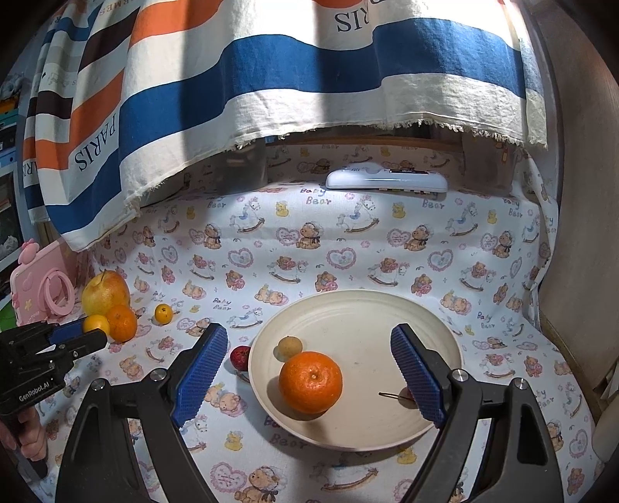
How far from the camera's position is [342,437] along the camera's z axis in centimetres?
13.9

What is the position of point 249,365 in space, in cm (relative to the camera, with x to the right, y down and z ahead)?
(-5.1, 8.9, 18.5)

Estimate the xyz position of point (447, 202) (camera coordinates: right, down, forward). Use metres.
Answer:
(0.160, -0.067, 0.235)

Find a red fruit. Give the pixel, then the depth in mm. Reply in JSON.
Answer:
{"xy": [240, 357], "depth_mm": 204}

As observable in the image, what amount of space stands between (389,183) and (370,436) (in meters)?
0.239

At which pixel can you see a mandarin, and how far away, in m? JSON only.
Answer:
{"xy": [310, 381], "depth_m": 0.154}

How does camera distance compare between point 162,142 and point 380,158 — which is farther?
point 380,158

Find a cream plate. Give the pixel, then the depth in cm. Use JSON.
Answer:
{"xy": [368, 321], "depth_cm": 25.9}

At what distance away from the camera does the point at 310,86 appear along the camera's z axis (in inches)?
8.25

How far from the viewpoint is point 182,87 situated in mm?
186

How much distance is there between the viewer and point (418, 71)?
0.146 metres

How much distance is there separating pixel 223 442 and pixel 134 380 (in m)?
0.133

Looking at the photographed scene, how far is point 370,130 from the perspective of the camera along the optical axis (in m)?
0.356

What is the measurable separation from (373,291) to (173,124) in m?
0.304

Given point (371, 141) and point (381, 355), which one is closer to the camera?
point (381, 355)

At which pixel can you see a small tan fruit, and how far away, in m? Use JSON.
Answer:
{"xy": [288, 347], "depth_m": 0.212}

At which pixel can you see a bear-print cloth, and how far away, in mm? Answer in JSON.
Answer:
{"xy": [348, 248], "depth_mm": 284}

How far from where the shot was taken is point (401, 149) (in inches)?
13.15

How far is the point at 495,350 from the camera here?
0.208 m

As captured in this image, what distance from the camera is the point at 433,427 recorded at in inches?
5.37

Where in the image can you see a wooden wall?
(580, 232)

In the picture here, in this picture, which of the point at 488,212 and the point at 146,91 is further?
the point at 488,212

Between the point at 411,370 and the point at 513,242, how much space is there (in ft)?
0.936
